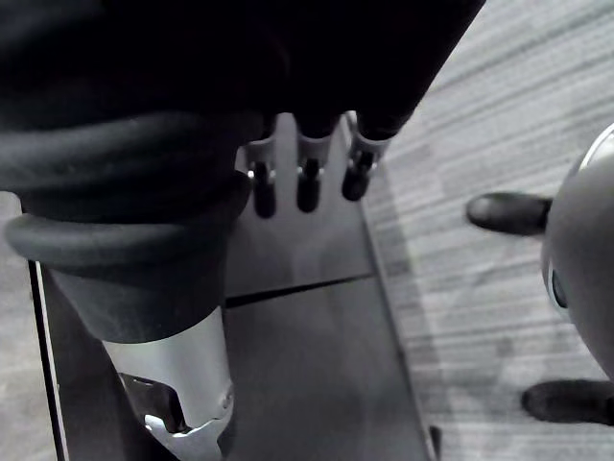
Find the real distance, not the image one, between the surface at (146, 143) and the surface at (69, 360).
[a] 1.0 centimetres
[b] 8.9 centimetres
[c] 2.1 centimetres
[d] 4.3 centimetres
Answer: b
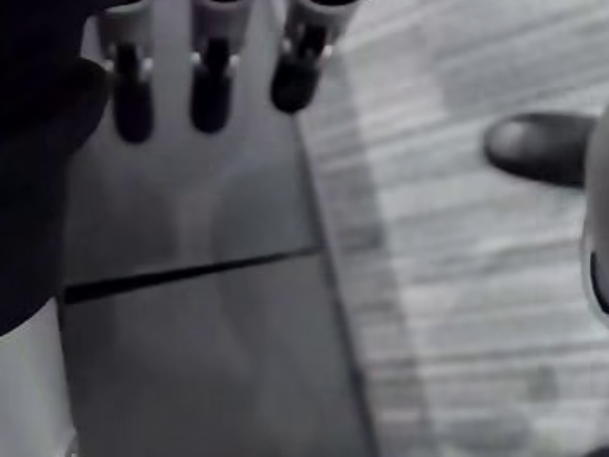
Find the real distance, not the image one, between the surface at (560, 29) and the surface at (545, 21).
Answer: 1.7 centimetres
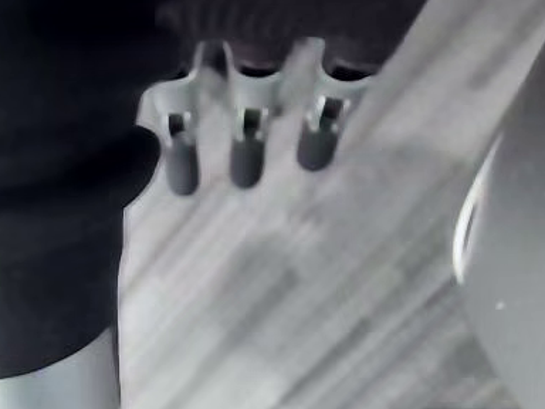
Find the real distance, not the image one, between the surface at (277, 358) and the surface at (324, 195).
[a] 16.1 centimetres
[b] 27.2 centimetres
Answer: b
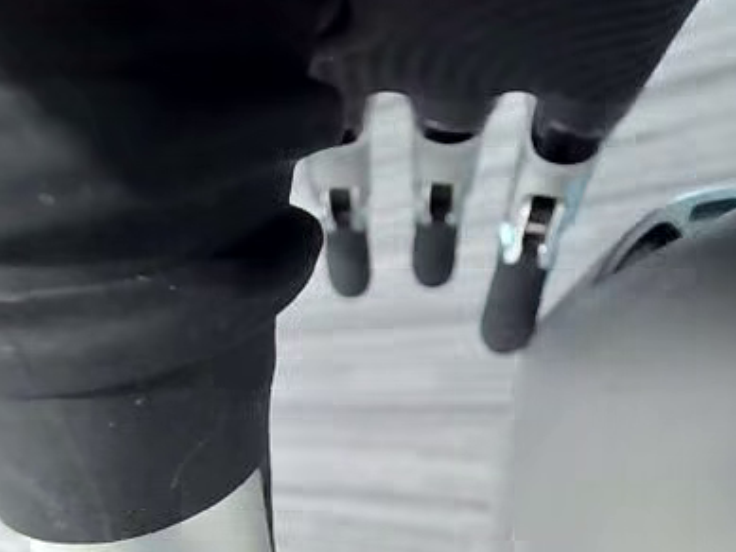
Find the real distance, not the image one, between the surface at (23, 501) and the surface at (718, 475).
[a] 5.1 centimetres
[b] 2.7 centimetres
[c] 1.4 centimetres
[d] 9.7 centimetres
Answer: d
